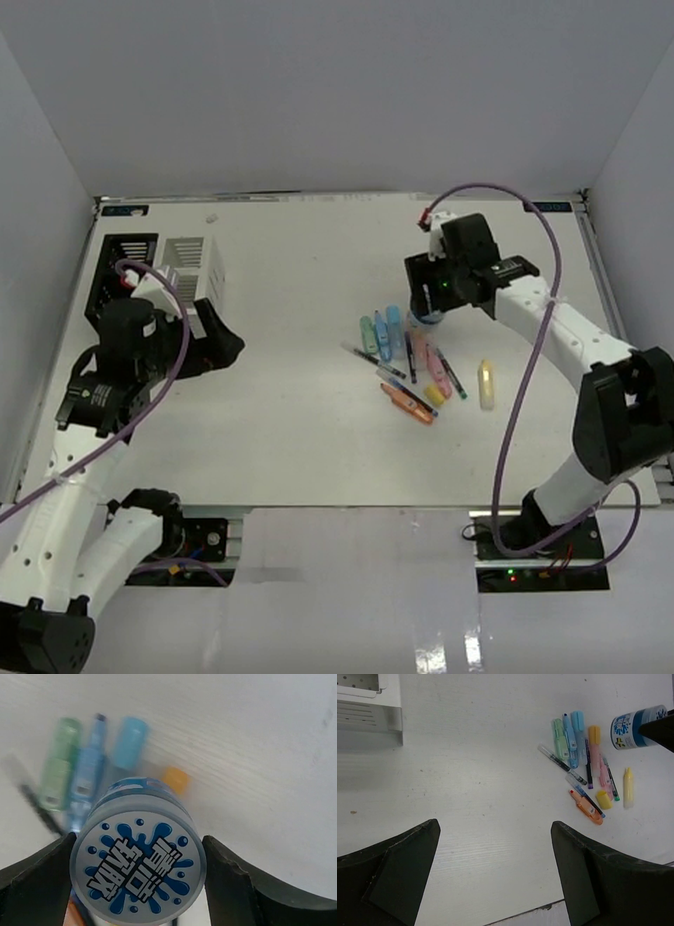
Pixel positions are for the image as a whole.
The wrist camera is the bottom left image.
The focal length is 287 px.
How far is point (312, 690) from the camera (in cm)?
25.0
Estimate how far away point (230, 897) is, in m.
0.095
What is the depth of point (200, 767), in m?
0.265
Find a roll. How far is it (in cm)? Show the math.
Position in the image: (136, 876)
Edges: (85, 825), (201, 888)
Span in pixels = √((201 - 85)² + (888 - 825)²) = 132 px
Physical span ≈ 6.1 cm
Depth = focal length · physical span / span in pixels = 287 · 6.1 / 132 = 13.3 cm
